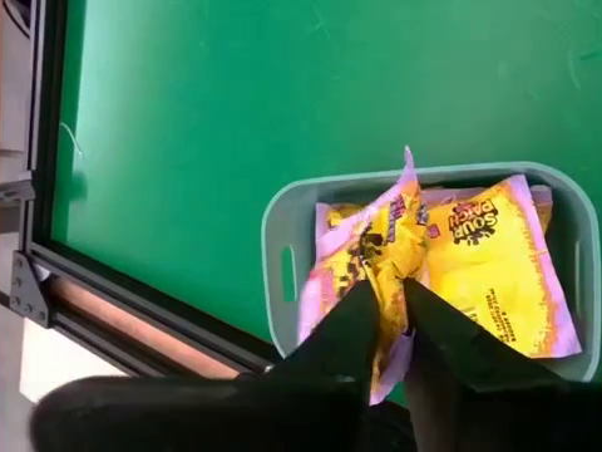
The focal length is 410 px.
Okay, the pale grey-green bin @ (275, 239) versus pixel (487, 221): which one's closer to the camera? pixel (487, 221)
